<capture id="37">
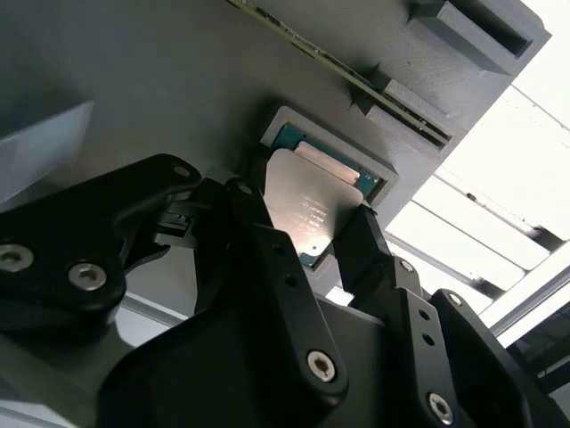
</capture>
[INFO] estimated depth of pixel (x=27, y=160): 0.12 metres
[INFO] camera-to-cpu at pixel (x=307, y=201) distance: 0.14 metres
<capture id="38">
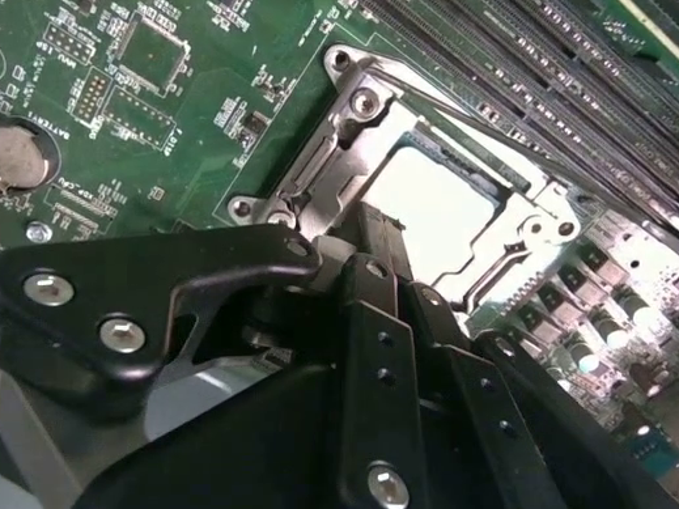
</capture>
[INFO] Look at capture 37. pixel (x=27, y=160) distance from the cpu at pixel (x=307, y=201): 0.10 metres
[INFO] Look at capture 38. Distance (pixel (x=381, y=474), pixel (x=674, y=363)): 0.20 metres
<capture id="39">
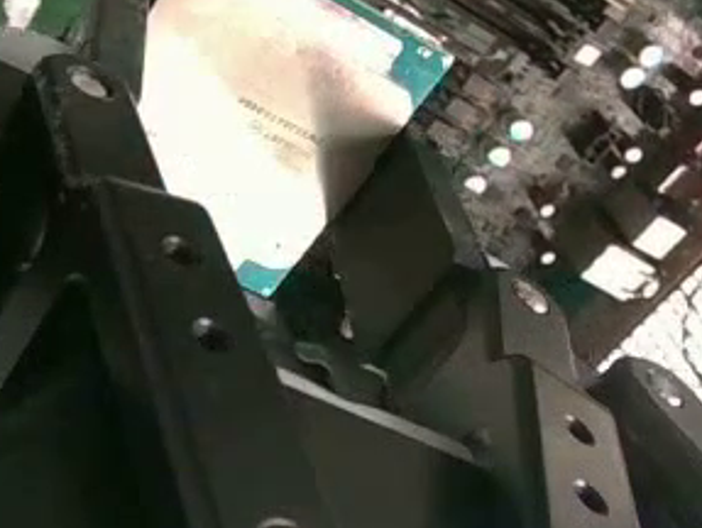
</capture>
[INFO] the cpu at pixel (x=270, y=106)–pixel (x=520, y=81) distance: 0.22 metres
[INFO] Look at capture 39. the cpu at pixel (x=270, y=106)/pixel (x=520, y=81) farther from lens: Pixel (x=520, y=81)
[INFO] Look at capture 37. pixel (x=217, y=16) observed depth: 0.13 metres
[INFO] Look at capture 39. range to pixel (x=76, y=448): 0.07 metres
